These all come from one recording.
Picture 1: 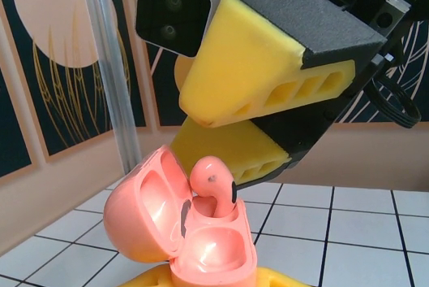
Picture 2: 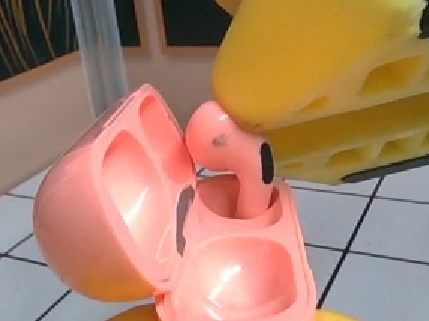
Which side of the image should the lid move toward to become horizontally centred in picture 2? right
